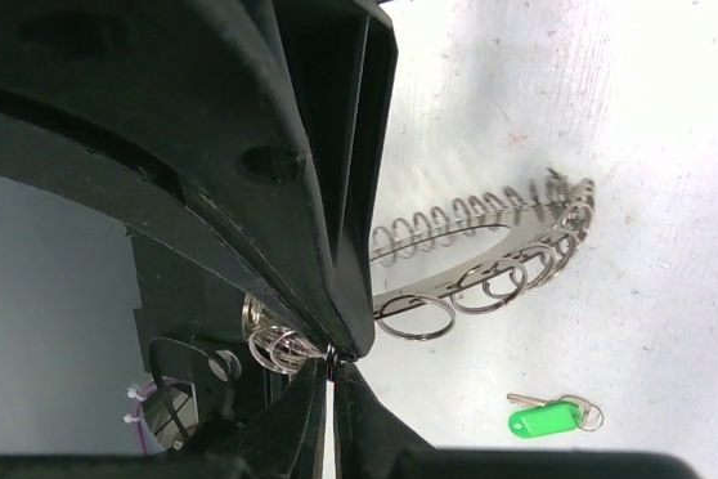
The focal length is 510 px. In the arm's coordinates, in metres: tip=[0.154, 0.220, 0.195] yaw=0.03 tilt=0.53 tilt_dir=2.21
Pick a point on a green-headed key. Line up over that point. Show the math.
Green-headed key: pixel (544, 420)
Going straight down, the gripper lands at: (433, 212)
Gap right in the image ≈ 0.089 m
Gap up in the image ≈ -0.136 m
Image right, in the arm's axes = (cos(yaw), sin(yaw)) = (cos(0.03), sin(0.03)) = (1.000, 0.030)
Image up, in the arm's axes = (-sin(yaw), cos(yaw)) = (-0.030, 1.000)
Move = gap right × image right + gap up × image up = 0.089 × (1.000, 0.030) + (-0.136) × (-0.030, 1.000) = (0.093, -0.133) m
New position = tip + move = (0.154, 0.220) + (0.093, -0.133) = (0.247, 0.087) m
Length of the move = √(0.093² + (-0.133)²) = 0.162 m
Lined up before the move (within 0.02 m)? 0.162 ≥ 0.02, so no
